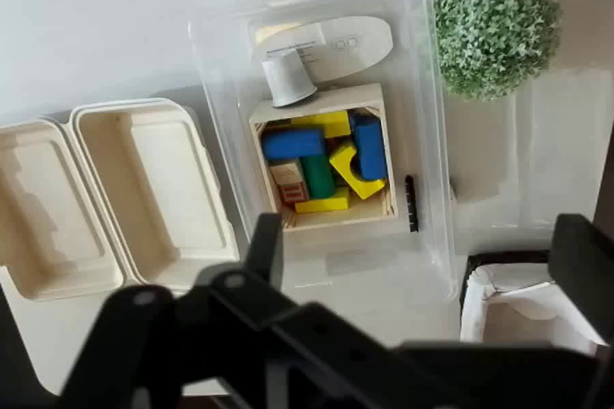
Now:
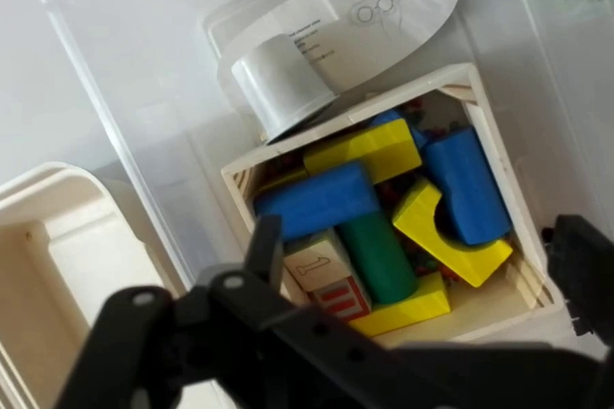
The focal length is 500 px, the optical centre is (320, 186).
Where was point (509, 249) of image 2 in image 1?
[383, 185]
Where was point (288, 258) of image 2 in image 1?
[273, 167]
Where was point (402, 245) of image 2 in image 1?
[331, 171]
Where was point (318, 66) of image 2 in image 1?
[308, 66]
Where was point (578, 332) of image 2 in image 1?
[411, 230]
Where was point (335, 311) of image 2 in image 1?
[289, 197]
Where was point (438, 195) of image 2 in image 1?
[354, 152]
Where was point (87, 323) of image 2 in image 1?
[146, 174]
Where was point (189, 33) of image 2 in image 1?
[239, 27]
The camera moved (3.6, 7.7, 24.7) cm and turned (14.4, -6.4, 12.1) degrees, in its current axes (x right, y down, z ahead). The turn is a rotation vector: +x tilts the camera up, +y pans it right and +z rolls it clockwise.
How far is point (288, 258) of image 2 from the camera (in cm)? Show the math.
Same point in image 1: (273, 167)
Lens distortion: small
Without the rotation = (273, 167) rotated by (-14.4, 6.4, -12.1) degrees = (339, 298)
Parallax in x = 339 - 288 = 51 px
Pixels from centre = 339 - 320 = 19 px
Depth = (focal length * move right - pixels from centre * move ahead) / parallax = (500 * 3.6 - 19 * 24.7) / 51 = (1800 - 469.3) / 51 = 1330.7 / 51 = 26.1 cm
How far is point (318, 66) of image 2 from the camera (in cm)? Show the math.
Same point in image 1: (308, 66)
Lens distortion: small
Without the rotation = (308, 66) rotated by (-14.4, 6.4, -12.1) degrees = (352, 192)
Parallax in y = 192 - 66 = 126 px
Pixels from centre = 192 - 186 = 6 px
Depth = (focal length * move down - pixels from centre * move ahead) / parallax = (500 * 7.7 - 6 * 24.7) / 126 = (3850 - 148.2) / 126 = 3701.8 / 126 = 29.4 cm
